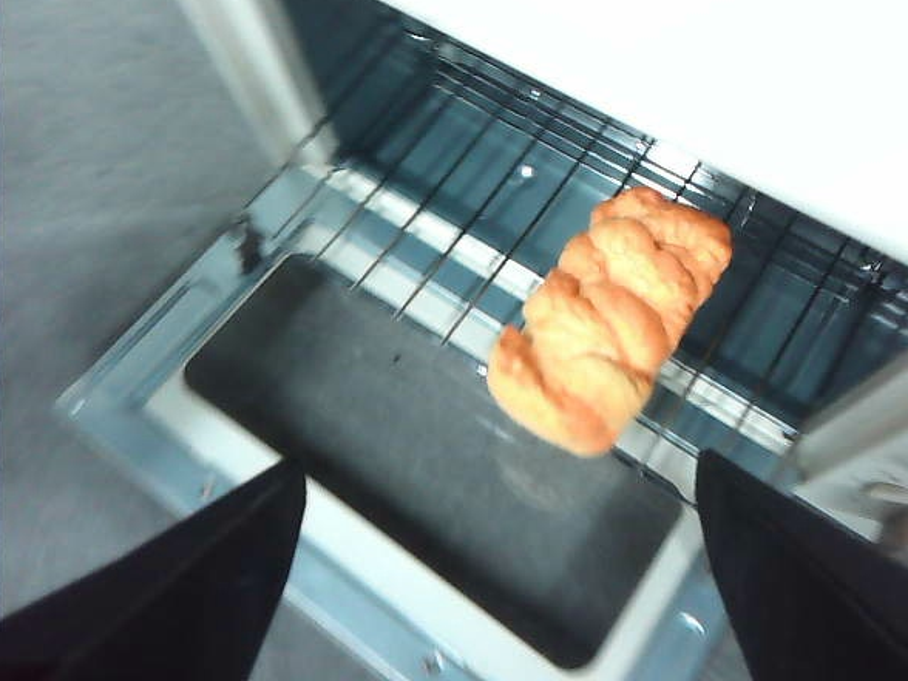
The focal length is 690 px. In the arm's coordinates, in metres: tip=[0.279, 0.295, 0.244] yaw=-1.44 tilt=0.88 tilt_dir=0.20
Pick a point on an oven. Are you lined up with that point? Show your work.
Oven: pixel (468, 550)
Going straight down, the gripper lands at: (538, 608)
Error right in the picture ≈ -0.031 m
Error up in the picture ≈ 0.024 m
Picture right, in the arm's axes = (cos(yaw), sin(yaw)) = (cos(-1.44), sin(-1.44)) = (0.130, -0.991)
Picture up, in the arm's axes = (-sin(yaw), cos(yaw)) = (0.991, 0.130)
Move = error right × picture right + error up × picture up = -0.031 × (0.130, -0.991) + 0.024 × (0.991, 0.130) = (0.020, 0.034) m
New position = tip + move = (0.279, 0.295) + (0.020, 0.034) = (0.299, 0.329) m
Length of the move = √(0.020² + 0.034²) = 0.039 m
Lined up (within 0.02 m)? 0.039 ≥ 0.02, so no
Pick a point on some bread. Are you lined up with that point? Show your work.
Bread: pixel (609, 314)
Going straight down, the gripper lands at: (538, 608)
Error right in the picture ≈ 0.029 m
Error up in the picture ≈ 0.078 m
Picture right, in the arm's axes = (cos(yaw), sin(yaw)) = (cos(-1.44), sin(-1.44)) = (0.130, -0.991)
Picture up, in the arm's axes = (-sin(yaw), cos(yaw)) = (0.991, 0.130)
Move = error right × picture right + error up × picture up = 0.029 × (0.130, -0.991) + 0.078 × (0.991, 0.130) = (0.081, -0.019) m
New position = tip + move = (0.279, 0.295) + (0.081, -0.019) = (0.360, 0.276) m
Length of the move = √(0.081² + (-0.019)²) = 0.083 m
Lined up (within 0.02 m)? 0.083 ≥ 0.02, so no
